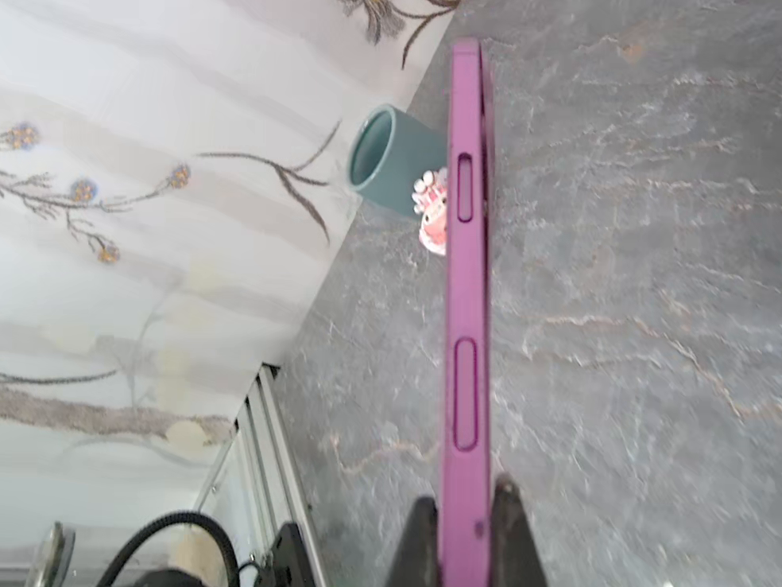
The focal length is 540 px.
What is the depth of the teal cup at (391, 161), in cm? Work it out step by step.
Actual span ≈ 7.3 cm
Opposite edges: (368, 200), (418, 120)
Apparent span = √((418 - 368)² + (200 - 120)²) = 94 px
Distance from the camera = focal length × actual span / apparent span = 540 × 7.3 / 94 = 41.9 cm
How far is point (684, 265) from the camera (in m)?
0.28
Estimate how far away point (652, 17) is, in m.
0.36
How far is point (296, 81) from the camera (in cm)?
58.4
